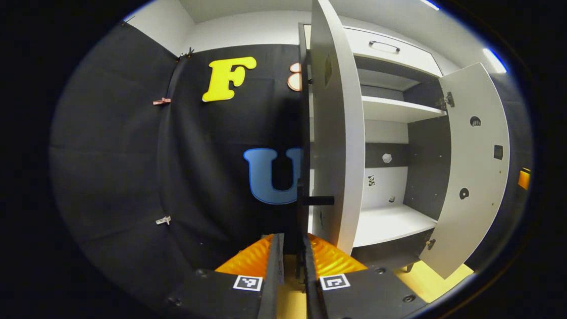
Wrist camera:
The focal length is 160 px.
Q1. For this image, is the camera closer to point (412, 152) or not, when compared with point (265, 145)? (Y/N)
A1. Y

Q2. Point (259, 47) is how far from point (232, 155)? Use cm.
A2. 17.9

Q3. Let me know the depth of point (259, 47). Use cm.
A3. 18.1

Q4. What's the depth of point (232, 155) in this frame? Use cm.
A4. 19.8

